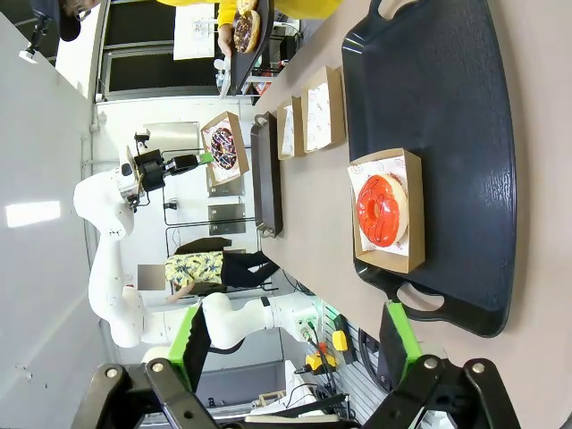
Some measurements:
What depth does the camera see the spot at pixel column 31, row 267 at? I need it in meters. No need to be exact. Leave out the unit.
2.1
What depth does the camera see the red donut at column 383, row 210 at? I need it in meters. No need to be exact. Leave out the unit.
0.4
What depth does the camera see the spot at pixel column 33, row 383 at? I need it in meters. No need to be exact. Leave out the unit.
1.7
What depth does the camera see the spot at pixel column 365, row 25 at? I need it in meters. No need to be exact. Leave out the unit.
0.4
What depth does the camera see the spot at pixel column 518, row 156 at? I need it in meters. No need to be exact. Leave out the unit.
0.2
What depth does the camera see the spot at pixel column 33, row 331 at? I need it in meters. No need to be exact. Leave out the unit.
2.0
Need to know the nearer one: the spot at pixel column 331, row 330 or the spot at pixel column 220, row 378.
spot at pixel column 331, row 330
